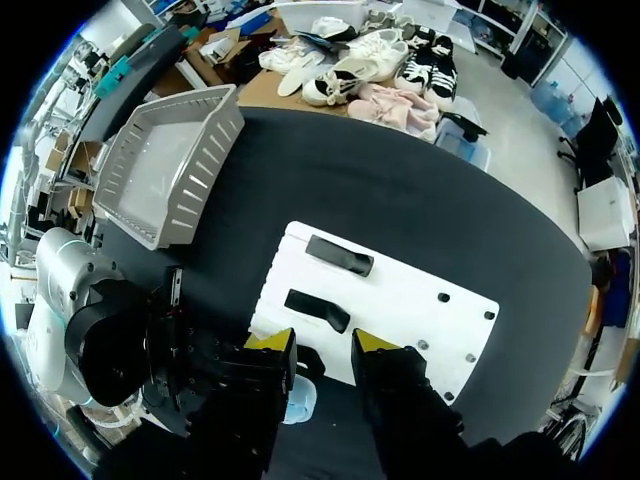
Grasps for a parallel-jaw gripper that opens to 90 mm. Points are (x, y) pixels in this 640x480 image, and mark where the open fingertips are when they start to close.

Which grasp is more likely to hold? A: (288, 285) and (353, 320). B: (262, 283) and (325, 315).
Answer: A

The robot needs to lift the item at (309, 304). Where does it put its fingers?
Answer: [[312, 324], [326, 288]]

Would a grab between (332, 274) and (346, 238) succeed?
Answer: Yes

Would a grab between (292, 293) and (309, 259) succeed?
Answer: No

